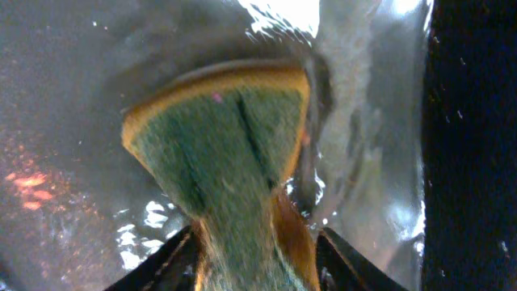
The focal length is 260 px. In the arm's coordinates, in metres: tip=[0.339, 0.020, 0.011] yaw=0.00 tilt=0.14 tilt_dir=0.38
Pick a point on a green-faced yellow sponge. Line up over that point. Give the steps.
Green-faced yellow sponge: pixel (212, 137)
Spot straight below the gripper: (255, 240)
Offset right in the image ~ -0.013 m
Offset up in the image ~ 0.041 m
Image right, in the arm's axes = (cos(yaw), sin(yaw)) = (cos(0.00), sin(0.00)) = (1.000, 0.000)
Image up, in the arm's axes = (-sin(yaw), cos(yaw)) = (0.000, 1.000)
Move = offset right * image right + offset up * image up = -0.013 * (1.000, 0.000) + 0.041 * (0.000, 1.000) = (-0.013, 0.041) m
Target = tip + move = (0.339, 0.020) + (-0.013, 0.041) = (0.326, 0.061) m
Length of the move = sqrt((-0.013)**2 + 0.041**2) = 0.043 m
Lined up to begin with (within 0.02 m)? 0.043 >= 0.02, so no
